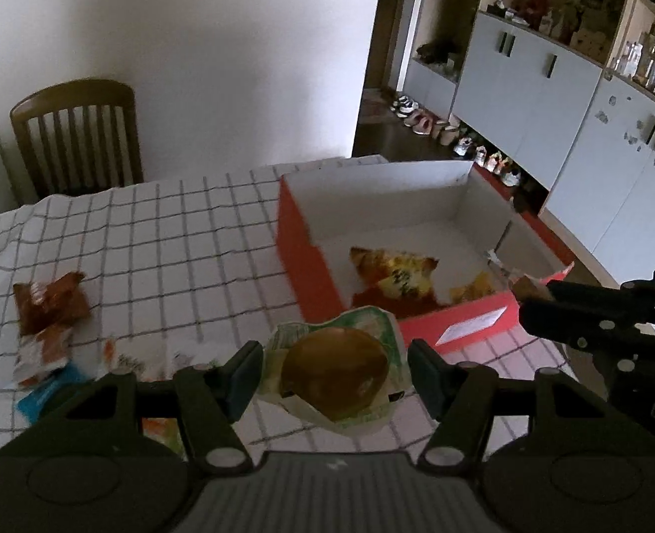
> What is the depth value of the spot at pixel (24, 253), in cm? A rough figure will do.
40 cm
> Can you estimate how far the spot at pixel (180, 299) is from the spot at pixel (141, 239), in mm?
121 mm
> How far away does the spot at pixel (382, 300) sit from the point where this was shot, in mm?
370 mm
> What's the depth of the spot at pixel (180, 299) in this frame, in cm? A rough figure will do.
40 cm
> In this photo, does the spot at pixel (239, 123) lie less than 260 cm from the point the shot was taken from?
yes
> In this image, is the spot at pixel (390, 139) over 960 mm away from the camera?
yes
